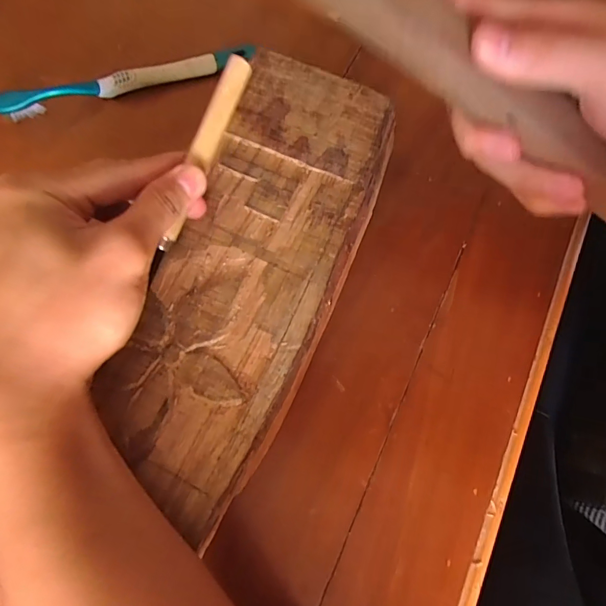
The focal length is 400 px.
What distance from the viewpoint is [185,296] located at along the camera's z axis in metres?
0.21

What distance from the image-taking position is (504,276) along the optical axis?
0.872 feet

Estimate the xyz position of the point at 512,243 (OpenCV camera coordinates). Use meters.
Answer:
(0.144, -0.041, 0.272)

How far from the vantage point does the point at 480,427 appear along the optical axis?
9.23 inches

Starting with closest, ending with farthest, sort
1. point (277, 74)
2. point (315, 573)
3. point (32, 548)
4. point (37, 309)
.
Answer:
point (32, 548) < point (37, 309) < point (315, 573) < point (277, 74)

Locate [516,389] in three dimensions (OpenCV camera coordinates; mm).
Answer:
(131, 53, 242)

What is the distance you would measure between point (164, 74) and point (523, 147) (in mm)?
251

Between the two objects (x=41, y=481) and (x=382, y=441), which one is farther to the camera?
(x=382, y=441)

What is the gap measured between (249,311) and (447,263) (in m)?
0.14

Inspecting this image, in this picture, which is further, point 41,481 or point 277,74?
point 277,74

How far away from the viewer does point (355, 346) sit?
0.24 m

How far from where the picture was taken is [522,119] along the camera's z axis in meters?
0.19

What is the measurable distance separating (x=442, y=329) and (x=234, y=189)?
6.11 inches

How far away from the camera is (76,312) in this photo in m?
0.15

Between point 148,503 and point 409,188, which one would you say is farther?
point 409,188

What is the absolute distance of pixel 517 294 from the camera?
26.1 cm

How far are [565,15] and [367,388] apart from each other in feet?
0.67

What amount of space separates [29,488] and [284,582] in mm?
142

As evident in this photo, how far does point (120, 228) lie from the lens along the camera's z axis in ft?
0.53

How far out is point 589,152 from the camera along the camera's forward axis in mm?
184

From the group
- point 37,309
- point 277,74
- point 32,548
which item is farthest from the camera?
point 277,74

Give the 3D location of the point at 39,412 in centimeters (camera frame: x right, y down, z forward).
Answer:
(-9.0, 3.7, 13.5)

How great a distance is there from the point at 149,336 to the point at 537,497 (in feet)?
1.07
